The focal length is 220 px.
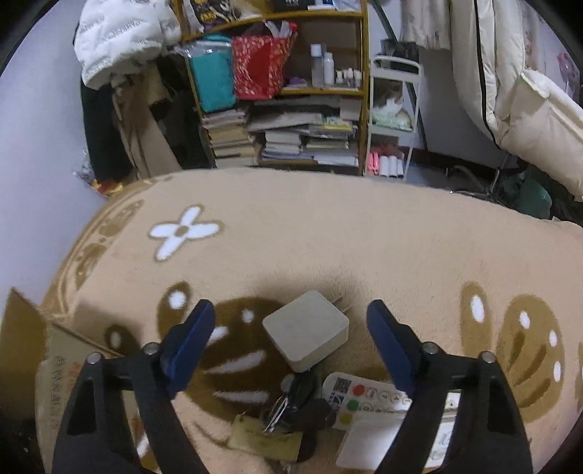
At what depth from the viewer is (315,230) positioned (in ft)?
0.788

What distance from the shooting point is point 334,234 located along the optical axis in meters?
0.235

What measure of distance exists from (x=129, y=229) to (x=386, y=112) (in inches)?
34.92

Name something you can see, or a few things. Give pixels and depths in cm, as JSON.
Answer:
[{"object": "white charger block", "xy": [305, 334], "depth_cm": 14.3}, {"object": "rug", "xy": [328, 241], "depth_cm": 22.9}]

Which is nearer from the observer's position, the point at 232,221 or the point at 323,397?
the point at 323,397

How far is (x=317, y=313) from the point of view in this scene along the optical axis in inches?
6.10

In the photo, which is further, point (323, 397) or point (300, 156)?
point (300, 156)

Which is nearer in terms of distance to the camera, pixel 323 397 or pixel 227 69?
pixel 323 397

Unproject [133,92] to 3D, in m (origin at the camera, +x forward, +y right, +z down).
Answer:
(0.580, -0.633, -0.595)

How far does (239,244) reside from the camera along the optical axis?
0.767 feet

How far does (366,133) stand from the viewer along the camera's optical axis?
78.6 centimetres

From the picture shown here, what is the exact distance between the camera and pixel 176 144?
0.863 meters

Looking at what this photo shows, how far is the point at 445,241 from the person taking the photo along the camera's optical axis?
8.42 inches

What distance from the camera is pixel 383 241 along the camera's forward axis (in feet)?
0.730

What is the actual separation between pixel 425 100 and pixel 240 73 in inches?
33.80

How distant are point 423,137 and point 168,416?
1305 millimetres

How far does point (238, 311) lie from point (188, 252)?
0.314 ft

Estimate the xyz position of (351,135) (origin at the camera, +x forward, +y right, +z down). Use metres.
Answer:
(0.841, 0.252, -0.440)
